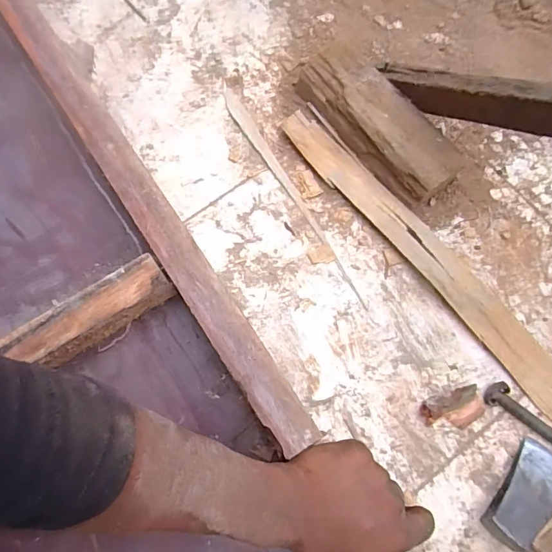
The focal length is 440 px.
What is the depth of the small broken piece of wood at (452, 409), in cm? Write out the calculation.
Edge pixels: (424, 420), (483, 400)
Real size ≈ 6.9 cm
Apparent size = √((483 − 424)² + (420 − 400)²) = 62 px
Depth = focal length × real size / apparent size = 440 × 6.9 / 62 = 49.0 cm
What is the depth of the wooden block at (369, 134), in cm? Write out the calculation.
Edge pixels: (313, 55), (441, 190)
Real size ≈ 23.7 cm
Apparent size = √((441 − 313)² + (190 − 55)²) = 186 px
Depth = focal length × real size / apparent size = 440 × 23.7 / 186 = 56.1 cm
